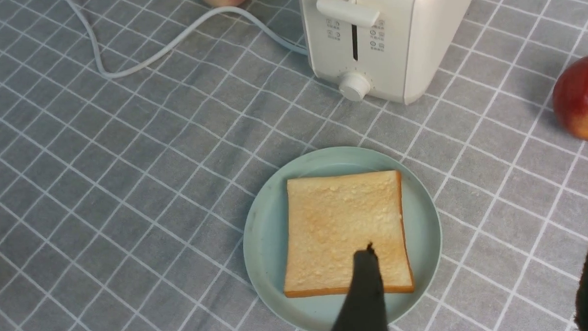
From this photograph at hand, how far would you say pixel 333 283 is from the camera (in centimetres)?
38.6

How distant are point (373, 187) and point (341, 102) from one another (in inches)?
5.15

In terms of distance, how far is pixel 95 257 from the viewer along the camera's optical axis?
47.4 centimetres

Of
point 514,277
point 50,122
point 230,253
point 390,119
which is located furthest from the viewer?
point 50,122

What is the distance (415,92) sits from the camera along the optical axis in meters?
0.443

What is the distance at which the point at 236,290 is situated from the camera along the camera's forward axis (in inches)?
16.77

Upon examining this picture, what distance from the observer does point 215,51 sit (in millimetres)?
579

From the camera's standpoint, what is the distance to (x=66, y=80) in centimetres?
61.0

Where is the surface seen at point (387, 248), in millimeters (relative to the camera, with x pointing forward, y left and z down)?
(390, -83, 74)

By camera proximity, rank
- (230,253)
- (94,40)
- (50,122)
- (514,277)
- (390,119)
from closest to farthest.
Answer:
(514,277), (230,253), (390,119), (50,122), (94,40)

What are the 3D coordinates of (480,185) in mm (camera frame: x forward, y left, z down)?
(430, -183, 19)

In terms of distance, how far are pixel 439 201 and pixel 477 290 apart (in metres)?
0.089

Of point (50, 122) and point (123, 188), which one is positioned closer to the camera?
point (123, 188)

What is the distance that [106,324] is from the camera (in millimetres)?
437

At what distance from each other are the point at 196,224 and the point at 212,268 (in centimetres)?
5.2

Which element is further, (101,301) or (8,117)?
(8,117)

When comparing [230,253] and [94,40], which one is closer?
[230,253]

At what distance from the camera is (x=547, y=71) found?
476mm

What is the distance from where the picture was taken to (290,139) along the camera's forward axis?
0.497 meters

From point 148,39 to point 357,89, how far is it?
12.95 inches

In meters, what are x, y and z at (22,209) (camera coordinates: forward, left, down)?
(0.523, 0.314, 0.051)

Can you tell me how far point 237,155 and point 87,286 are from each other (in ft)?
0.669

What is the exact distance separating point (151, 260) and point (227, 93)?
0.699 feet
